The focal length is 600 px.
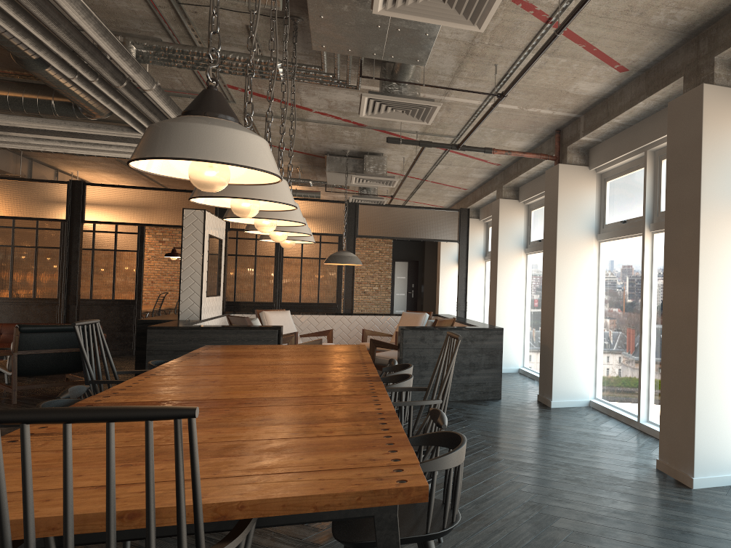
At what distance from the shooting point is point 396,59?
4.40 meters

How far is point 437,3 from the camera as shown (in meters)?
3.14

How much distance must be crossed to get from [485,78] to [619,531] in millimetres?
3819

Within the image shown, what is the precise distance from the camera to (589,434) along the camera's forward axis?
5.03 meters

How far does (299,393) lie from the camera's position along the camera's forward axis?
2.84 m

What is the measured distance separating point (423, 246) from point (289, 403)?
15.5 m

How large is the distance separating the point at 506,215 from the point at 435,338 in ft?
10.1

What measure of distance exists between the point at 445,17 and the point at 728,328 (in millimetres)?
2598

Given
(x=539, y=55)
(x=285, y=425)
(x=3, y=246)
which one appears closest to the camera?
(x=285, y=425)

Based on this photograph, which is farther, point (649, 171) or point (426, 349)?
point (426, 349)

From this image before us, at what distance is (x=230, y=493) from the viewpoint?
151cm

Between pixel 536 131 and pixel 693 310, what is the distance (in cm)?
367

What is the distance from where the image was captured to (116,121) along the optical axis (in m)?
8.18

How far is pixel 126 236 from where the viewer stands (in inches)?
471

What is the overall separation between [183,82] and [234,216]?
3807 mm

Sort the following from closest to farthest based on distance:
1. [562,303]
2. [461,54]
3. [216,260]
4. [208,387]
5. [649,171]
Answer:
[208,387], [461,54], [649,171], [562,303], [216,260]

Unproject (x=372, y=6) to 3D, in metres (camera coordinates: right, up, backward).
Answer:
(0.04, 1.40, -3.33)

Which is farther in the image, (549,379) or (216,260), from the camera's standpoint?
(216,260)

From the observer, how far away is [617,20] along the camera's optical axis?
12.4 ft

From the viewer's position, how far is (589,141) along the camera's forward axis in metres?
6.04

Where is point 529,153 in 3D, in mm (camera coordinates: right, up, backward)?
(1740, 1330, -6463)

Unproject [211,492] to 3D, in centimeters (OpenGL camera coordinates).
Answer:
(-33, -49, -153)

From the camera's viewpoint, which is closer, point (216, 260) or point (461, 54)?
point (461, 54)
